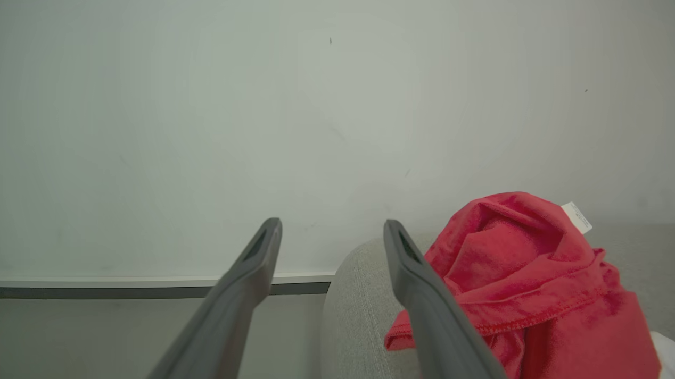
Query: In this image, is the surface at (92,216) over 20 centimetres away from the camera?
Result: yes
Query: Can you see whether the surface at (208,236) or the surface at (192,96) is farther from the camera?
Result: the surface at (208,236)
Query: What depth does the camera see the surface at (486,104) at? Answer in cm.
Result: 52.9 centimetres
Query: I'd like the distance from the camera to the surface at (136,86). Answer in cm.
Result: 45.3 centimetres
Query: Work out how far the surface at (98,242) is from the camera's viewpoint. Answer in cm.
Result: 55.4 centimetres
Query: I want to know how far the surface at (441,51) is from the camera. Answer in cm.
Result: 48.5 centimetres
